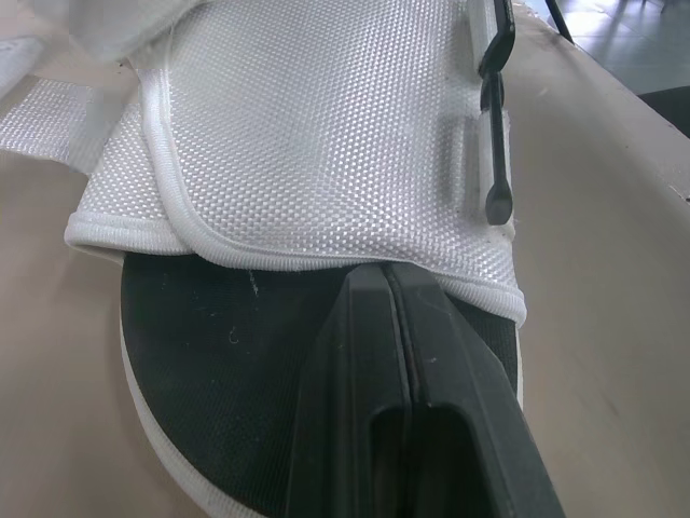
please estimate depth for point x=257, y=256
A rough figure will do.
It's 4 inches away.
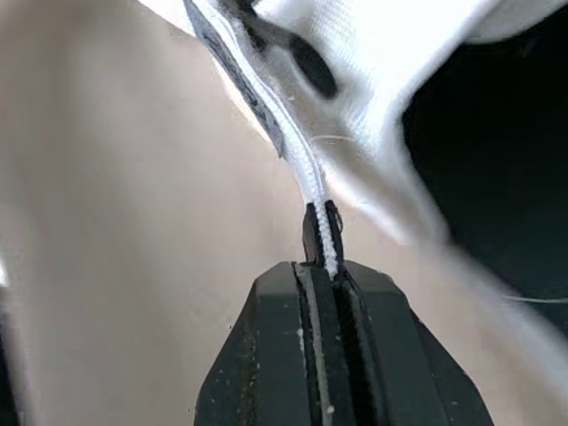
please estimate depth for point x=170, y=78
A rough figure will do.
It's 8 inches away.
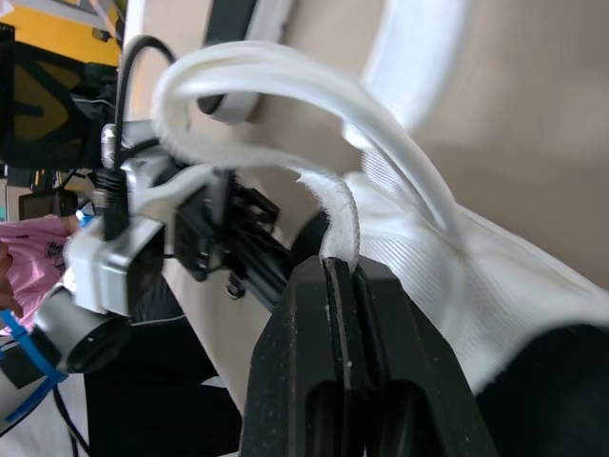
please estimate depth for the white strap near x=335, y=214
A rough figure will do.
It's 3 inches away.
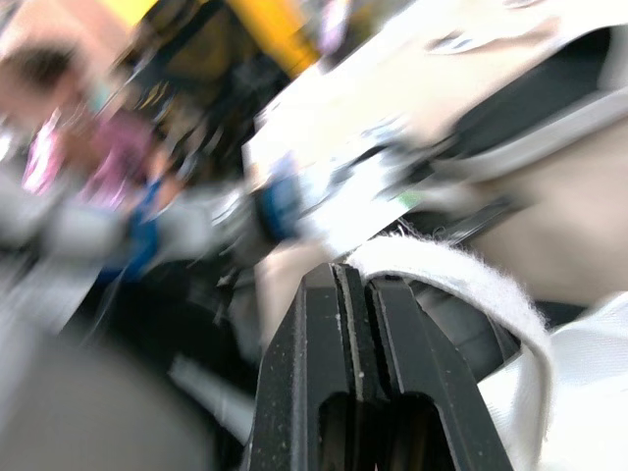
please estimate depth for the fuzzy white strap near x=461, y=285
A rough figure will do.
It's 3 inches away.
